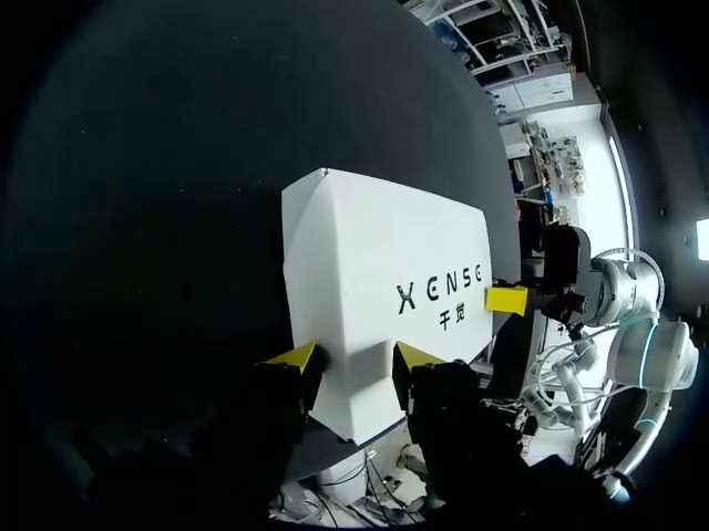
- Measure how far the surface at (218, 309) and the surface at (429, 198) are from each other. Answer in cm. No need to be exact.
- ~14 cm
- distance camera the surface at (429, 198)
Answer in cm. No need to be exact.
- ~14 cm
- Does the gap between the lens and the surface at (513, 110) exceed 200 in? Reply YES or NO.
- NO
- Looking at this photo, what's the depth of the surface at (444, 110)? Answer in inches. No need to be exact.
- ~11 in
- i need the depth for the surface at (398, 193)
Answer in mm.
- ~123 mm
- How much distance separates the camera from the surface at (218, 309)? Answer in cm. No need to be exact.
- ~10 cm
